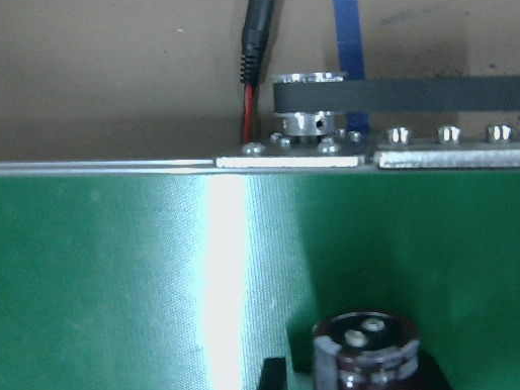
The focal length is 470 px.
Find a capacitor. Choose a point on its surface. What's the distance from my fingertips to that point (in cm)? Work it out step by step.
Where the fingertips would meet: pixel (347, 383), depth ≈ 16.0 cm
Capacitor: pixel (364, 350), depth ≈ 12.5 cm
Ahead = object depth − fingertip depth = 12.5 − 16.0 = -3.5 cm
Right of the fingertips ≈ 0.2 cm
Down from the fingertips ≈ -2.2 cm
Distance = √(ahead² + right² + down²) = √((-3.5)² + 0.2² + (-2.2)²) = 4.1 cm
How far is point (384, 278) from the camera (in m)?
0.149
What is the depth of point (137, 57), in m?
0.213
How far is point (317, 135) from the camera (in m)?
0.167
